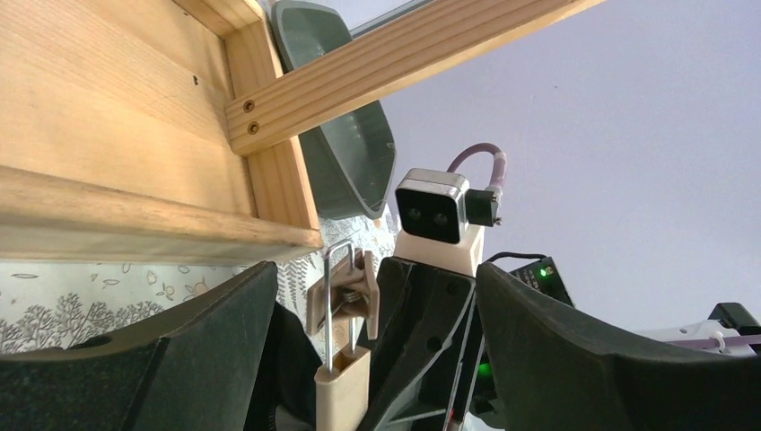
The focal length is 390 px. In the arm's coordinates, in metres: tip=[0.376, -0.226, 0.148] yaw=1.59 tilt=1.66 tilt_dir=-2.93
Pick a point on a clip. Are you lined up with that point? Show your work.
Clip: at (351, 293)
Spot straight below the gripper: (338, 280)
Offset right in the picture ≈ 0.008 m
Offset up in the picture ≈ -0.001 m
Picture right, in the arm's axes = (cos(yaw), sin(yaw)) = (cos(1.59), sin(1.59)) = (-0.019, 1.000)
Picture up, in the arm's axes = (-sin(yaw), cos(yaw)) = (-1.000, -0.019)
Move = offset right · picture right + offset up · picture up = 0.008 · (-0.019, 1.000) + (-0.001) · (-1.000, -0.019) = (0.001, 0.008) m
New position = tip + move = (0.376, -0.226) + (0.001, 0.008) = (0.377, -0.218) m
Length of the move = √(0.001² + 0.008²) = 0.008 m
Lined up (within 0.02 m)? 0.008 < 0.02, so yes
